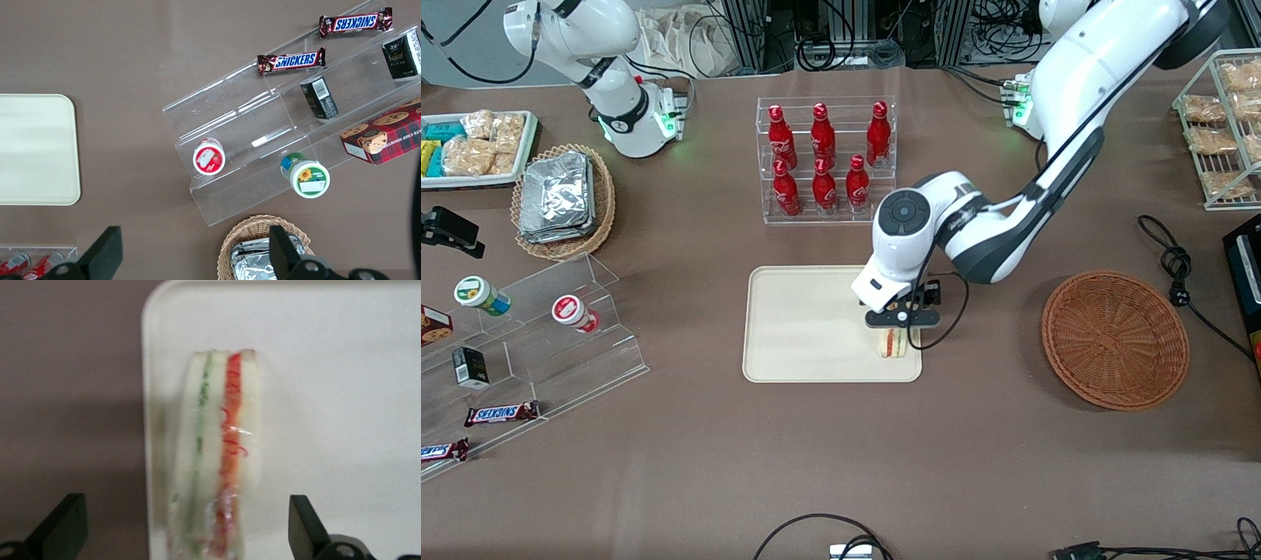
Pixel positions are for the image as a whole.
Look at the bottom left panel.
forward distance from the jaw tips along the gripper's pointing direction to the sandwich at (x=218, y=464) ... 0.05 meters
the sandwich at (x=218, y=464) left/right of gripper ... Right
